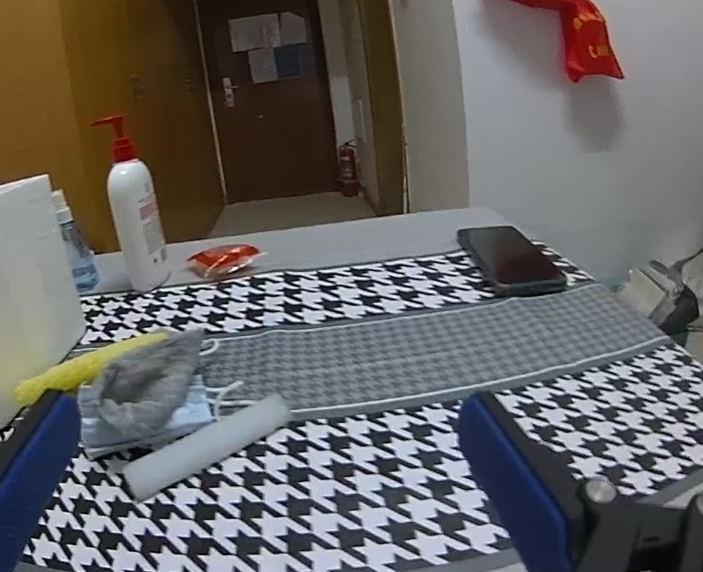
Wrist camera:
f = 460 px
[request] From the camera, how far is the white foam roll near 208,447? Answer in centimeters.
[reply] Its depth is about 24.0 cm.
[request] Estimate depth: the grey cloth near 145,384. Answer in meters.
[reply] Its depth is about 0.251 m.
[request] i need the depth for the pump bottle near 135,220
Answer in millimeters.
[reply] Around 443 mm.
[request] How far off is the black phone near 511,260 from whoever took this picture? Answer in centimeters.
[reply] Roughly 44.6 cm.
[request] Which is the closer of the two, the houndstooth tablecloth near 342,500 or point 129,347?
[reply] The houndstooth tablecloth near 342,500 is closer.
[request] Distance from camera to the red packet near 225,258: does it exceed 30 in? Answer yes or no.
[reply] no
